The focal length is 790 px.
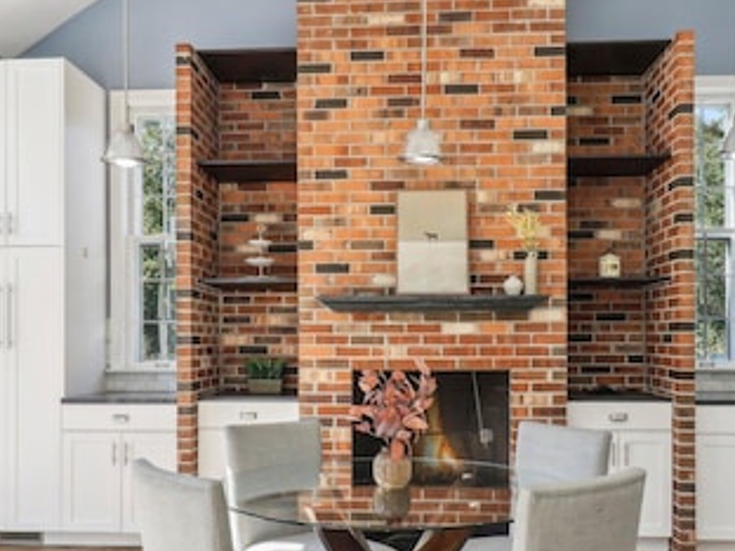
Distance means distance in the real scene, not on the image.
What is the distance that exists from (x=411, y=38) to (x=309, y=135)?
776 millimetres

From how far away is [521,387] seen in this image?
4.35 metres

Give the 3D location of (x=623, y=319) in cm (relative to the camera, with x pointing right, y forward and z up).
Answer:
(163, 497, -29)

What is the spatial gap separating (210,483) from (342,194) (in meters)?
2.80

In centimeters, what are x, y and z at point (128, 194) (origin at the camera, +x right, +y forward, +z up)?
(-162, 548, 53)

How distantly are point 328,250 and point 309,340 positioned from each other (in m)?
0.52

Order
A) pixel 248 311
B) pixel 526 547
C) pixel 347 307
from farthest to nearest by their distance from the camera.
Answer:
1. pixel 248 311
2. pixel 347 307
3. pixel 526 547

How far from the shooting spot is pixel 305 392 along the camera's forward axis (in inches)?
175

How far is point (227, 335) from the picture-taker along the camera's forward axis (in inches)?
205

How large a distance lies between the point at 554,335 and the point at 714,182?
5.62 feet

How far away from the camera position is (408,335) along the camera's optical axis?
441cm

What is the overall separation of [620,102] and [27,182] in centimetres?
369

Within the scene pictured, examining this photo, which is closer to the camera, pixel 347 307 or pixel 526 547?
pixel 526 547

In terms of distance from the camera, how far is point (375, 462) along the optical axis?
2648 millimetres

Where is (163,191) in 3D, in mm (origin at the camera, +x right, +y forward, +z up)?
(-1383, 5506, 552)

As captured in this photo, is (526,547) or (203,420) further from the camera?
(203,420)

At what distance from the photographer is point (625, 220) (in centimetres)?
500

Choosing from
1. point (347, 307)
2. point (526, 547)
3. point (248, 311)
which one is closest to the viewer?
point (526, 547)

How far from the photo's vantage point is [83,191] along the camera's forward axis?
16.8 feet

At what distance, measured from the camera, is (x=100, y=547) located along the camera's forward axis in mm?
4617

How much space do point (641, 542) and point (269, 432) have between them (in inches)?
99.4

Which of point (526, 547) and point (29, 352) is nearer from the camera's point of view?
point (526, 547)

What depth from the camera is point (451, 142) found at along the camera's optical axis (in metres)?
4.50
